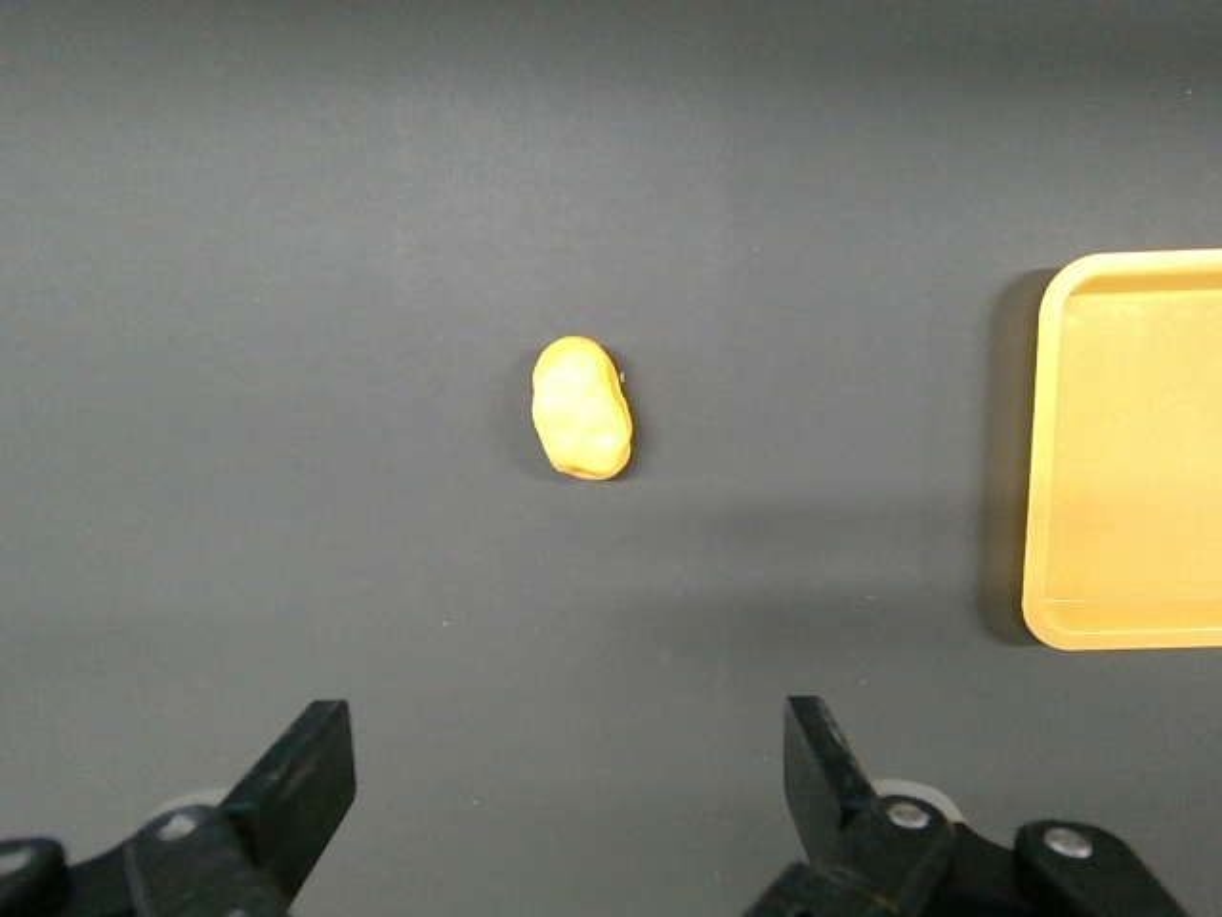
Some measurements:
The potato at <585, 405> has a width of 6 cm.
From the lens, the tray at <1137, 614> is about 52 cm away.
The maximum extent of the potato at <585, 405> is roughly 9 cm.
